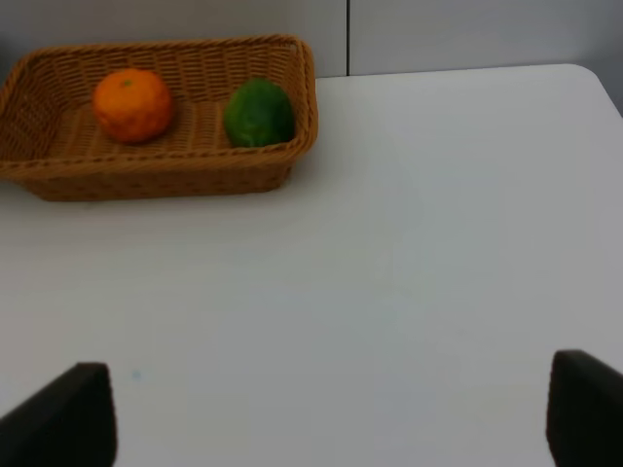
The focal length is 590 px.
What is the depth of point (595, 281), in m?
0.45
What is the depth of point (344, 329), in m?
0.43
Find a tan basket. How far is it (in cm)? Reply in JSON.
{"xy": [53, 82], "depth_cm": 61.5}
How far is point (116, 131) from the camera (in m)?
0.56
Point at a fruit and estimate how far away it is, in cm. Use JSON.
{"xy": [132, 101], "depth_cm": 54.4}
